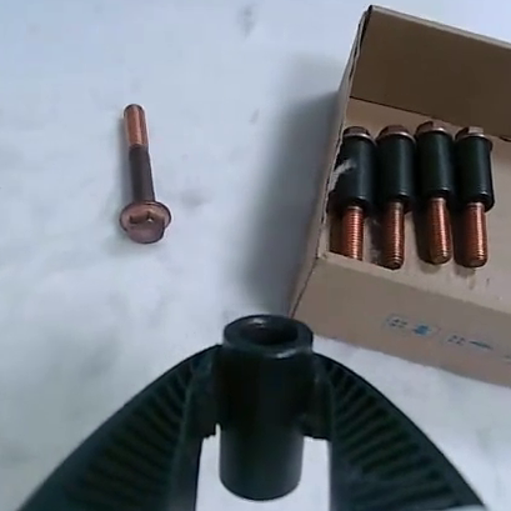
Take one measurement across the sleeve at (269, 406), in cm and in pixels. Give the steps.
True span ≈ 4.3 cm
Edge pixels: (267, 315), (273, 498)
Apparent span = √((273 − 267)² + (498 − 315)²) = 183 px
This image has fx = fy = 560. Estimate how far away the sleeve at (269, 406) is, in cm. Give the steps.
Distance = focal length × true span / apparent span = 560 × 4.3 / 183 = 13.2 cm
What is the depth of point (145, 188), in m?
0.24
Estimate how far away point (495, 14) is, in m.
0.38
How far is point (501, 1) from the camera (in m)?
0.38
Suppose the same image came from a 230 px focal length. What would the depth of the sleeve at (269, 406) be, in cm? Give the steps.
Distance = focal length × true span / apparent span = 230 × 4.3 / 183 = 5.4 cm
